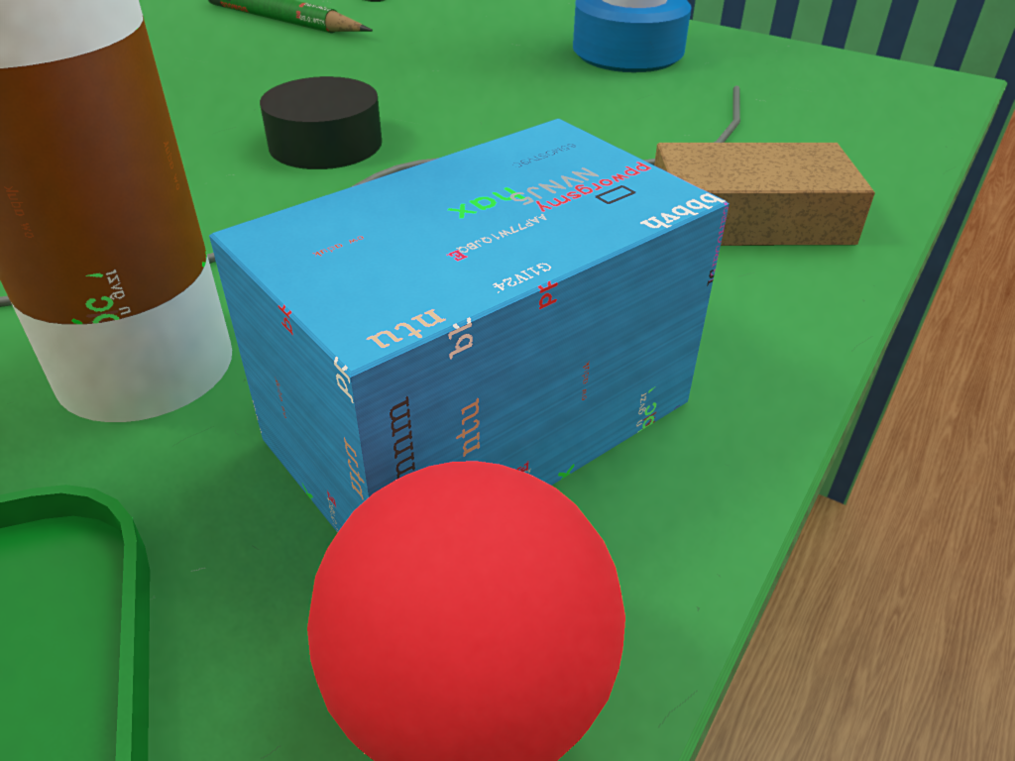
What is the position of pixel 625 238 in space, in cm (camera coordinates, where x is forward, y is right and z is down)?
(21.2, 3.1, -3.7)

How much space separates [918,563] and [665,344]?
37.03 inches

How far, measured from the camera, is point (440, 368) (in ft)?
0.612

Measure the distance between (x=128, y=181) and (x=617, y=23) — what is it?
352 millimetres

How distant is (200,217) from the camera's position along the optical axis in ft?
1.209

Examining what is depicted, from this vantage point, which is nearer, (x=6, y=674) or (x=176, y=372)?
(x=6, y=674)

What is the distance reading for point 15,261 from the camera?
0.229 metres

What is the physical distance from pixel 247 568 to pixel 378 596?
91 millimetres

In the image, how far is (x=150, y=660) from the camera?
0.667 feet

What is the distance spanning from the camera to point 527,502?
0.160 metres

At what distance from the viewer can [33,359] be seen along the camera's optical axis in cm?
29.2

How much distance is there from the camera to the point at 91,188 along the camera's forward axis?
8.59 inches

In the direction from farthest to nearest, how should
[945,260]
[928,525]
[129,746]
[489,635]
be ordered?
[928,525] > [945,260] > [129,746] > [489,635]

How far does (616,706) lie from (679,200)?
134mm

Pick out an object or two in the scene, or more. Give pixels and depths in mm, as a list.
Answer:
- box [472,312]: 186 mm
- cap [321,122]: 390 mm

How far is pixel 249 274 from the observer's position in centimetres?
19.8

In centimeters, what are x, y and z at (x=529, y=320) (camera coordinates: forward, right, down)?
(19.8, 0.5, -1.5)

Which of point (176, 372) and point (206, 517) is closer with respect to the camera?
point (206, 517)
